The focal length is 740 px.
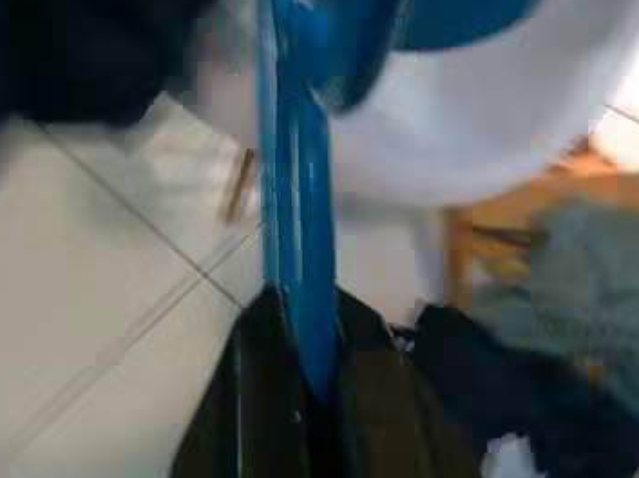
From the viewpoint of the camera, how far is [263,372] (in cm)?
8.0

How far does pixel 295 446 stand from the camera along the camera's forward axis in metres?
0.07

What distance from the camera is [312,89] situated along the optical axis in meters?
0.09

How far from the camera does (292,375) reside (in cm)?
8.2

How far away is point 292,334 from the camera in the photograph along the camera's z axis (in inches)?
3.39

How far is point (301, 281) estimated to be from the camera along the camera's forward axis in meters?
0.08

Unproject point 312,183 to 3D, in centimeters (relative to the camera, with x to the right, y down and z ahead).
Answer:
(-0.1, -0.7, 8.8)

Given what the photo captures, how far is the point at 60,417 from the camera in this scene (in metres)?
0.85

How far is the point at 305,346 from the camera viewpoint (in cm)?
8.4

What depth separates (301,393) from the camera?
0.266 feet
